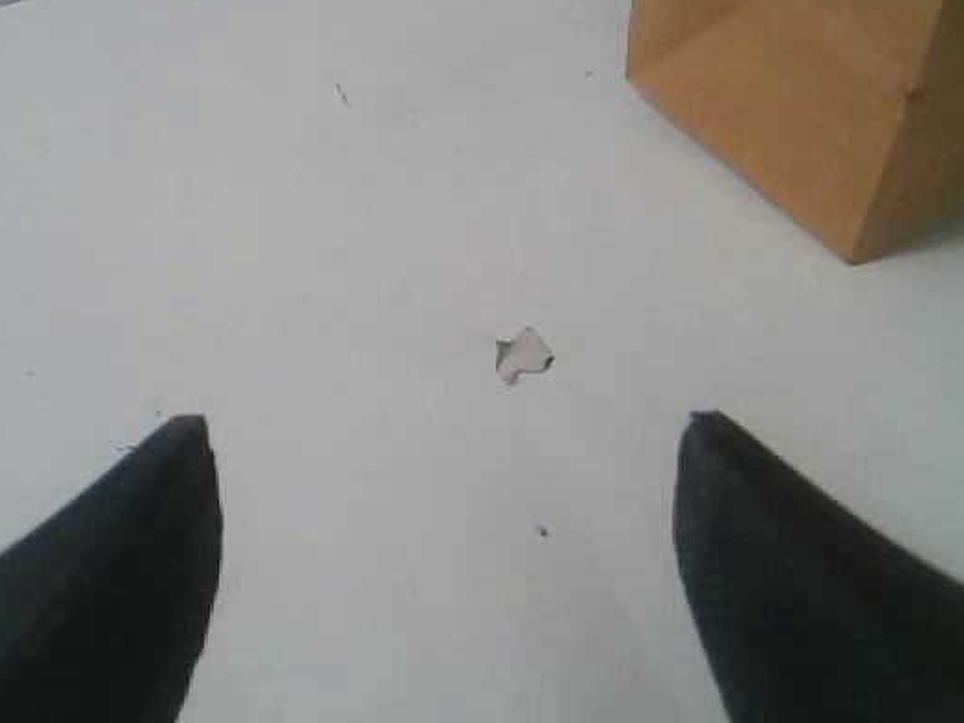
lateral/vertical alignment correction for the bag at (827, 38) Right: 12 centimetres, up: 3 centimetres
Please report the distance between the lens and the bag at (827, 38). 29 centimetres
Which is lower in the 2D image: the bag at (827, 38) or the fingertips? The fingertips
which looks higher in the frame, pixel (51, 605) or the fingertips The fingertips
